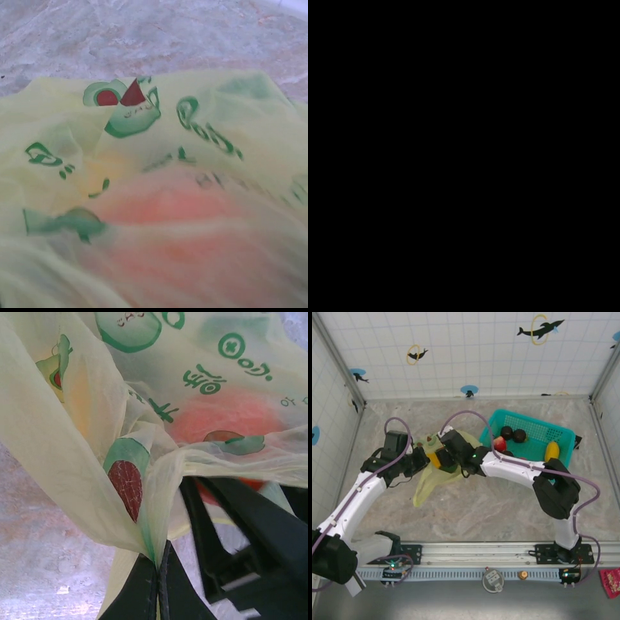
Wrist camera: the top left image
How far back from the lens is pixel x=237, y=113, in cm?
28.7 cm
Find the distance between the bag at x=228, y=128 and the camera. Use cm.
27.4 cm
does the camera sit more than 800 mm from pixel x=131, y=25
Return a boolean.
False
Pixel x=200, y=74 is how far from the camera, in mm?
313 mm
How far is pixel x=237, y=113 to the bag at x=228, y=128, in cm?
2.7 cm
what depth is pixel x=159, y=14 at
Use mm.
377 mm
